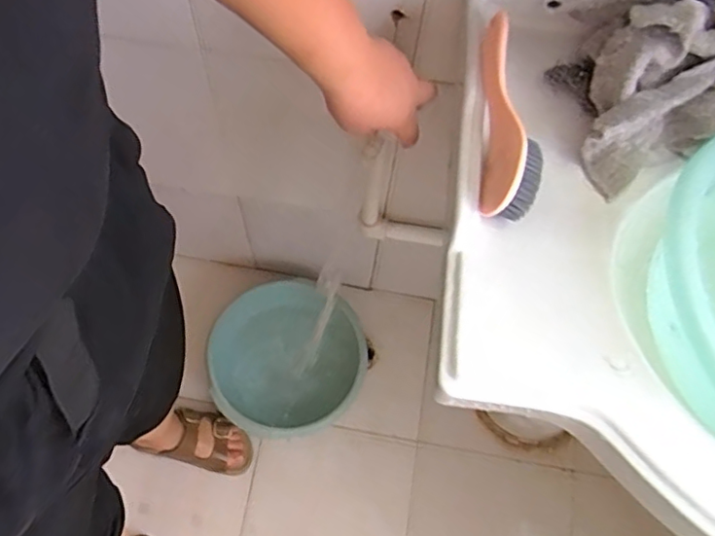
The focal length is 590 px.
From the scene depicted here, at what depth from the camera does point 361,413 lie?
1.153 m

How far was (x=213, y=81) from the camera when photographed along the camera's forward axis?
0.749 metres

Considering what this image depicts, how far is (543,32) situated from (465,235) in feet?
0.757

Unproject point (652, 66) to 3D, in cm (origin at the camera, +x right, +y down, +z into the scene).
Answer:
(22.8, -15.6, 48.4)

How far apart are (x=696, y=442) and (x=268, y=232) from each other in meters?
0.803

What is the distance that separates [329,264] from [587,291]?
2.409 ft

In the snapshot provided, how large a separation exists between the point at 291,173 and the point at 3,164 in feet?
2.463

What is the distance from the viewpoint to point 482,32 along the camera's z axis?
1.766 ft

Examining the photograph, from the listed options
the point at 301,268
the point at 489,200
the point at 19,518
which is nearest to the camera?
the point at 19,518

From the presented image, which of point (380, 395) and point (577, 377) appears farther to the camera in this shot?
point (380, 395)

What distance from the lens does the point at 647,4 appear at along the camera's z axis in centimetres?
50.6

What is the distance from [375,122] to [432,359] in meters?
0.773

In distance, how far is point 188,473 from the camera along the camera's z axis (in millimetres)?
1075

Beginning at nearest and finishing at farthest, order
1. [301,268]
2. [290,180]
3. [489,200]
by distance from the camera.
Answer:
[489,200] < [290,180] < [301,268]

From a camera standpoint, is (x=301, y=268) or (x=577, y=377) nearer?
(x=577, y=377)

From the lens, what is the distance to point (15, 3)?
177mm

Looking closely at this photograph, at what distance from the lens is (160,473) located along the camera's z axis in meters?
1.070

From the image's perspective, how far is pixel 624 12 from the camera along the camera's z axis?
20.34 inches

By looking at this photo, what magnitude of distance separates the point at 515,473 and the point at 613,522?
19.5 cm

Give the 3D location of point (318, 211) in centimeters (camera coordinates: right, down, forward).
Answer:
(-6.8, -9.6, 100.8)

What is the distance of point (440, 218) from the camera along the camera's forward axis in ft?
3.033

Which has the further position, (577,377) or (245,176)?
(245,176)

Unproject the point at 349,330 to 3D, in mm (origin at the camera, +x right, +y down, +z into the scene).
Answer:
(-16, 121, 1136)
